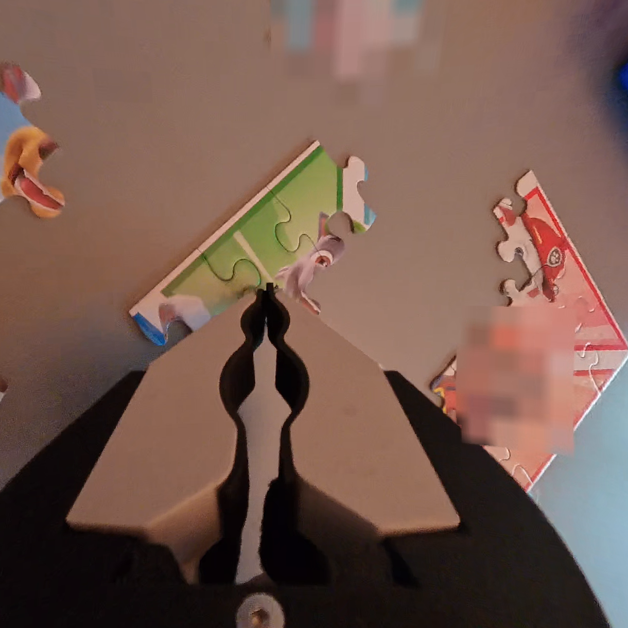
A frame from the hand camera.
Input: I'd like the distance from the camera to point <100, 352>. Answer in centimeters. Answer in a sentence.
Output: The estimated depth of point <100, 352> from the camera is 12.9 centimeters.
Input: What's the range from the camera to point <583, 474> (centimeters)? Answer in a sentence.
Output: Looking through the camera, point <583, 474> is about 23.0 centimeters away.
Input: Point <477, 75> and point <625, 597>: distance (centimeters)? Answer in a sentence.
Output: A straight line from point <477, 75> to point <625, 597> would be 28.2 centimeters long.
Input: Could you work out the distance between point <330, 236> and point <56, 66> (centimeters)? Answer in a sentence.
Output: Between point <330, 236> and point <56, 66>, the distance is 10.9 centimeters.
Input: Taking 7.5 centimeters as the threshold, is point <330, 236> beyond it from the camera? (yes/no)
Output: Yes.
